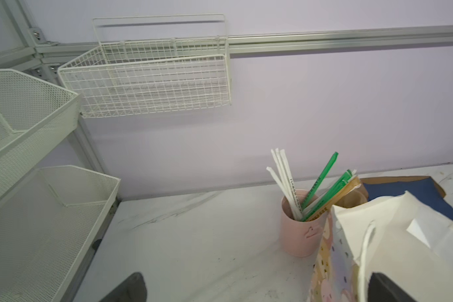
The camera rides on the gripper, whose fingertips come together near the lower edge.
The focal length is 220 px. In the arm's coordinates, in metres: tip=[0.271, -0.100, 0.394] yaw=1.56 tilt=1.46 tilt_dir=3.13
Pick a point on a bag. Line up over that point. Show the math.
Bag: pixel (411, 256)
Going straight down, the gripper lands: below the picture
Offset right in the picture ≈ 0.204 m
Offset up in the picture ≈ 0.130 m
Picture right, in the arm's axes = (cos(yaw), sin(yaw)) = (cos(1.56), sin(1.56)) = (0.011, 1.000)
Picture up, in the arm's axes = (-sin(yaw), cos(yaw)) = (-1.000, 0.011)
Move = offset right × picture right + offset up × picture up = 0.204 × (0.011, 1.000) + 0.130 × (-1.000, 0.011) = (-0.128, 0.205) m
Target = tip + move = (0.271, -0.100) + (-0.128, 0.205) = (0.143, 0.105) m
Length of the move = √((-0.128)² + 0.205²) = 0.242 m
Lined up before moving (within 0.02 m)? 0.242 ≥ 0.02, so no
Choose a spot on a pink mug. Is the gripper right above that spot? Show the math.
Pink mug: pixel (297, 235)
Going straight down, the gripper lands: below the picture
Offset right in the picture ≈ 0.080 m
Offset up in the picture ≈ 0.265 m
Picture right, in the arm's axes = (cos(yaw), sin(yaw)) = (cos(1.56), sin(1.56)) = (0.011, 1.000)
Picture up, in the arm's axes = (-sin(yaw), cos(yaw)) = (-1.000, 0.011)
Move = offset right × picture right + offset up × picture up = 0.080 × (0.011, 1.000) + 0.265 × (-1.000, 0.011) = (-0.264, 0.083) m
Target = tip + move = (0.271, -0.100) + (-0.264, 0.083) = (0.007, -0.017) m
Length of the move = √((-0.264)² + 0.083²) = 0.277 m
Lined up (within 0.02 m)? 0.277 ≥ 0.02, so no
